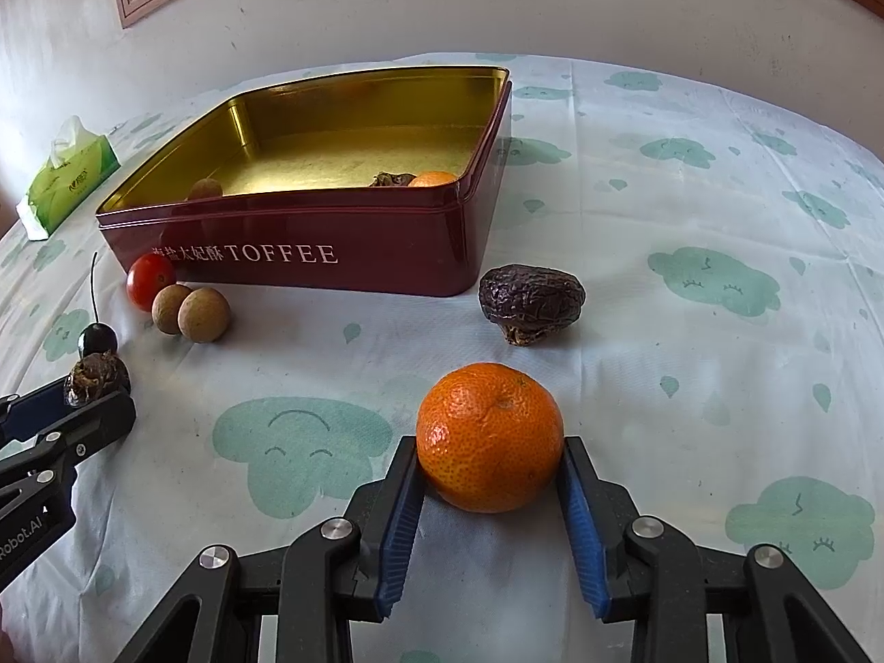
Input: how wide the tangerine is (m)?
Output: 0.039
Input: The tangerine vs the tablecloth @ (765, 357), which is nearer the lens?
Output: tangerine
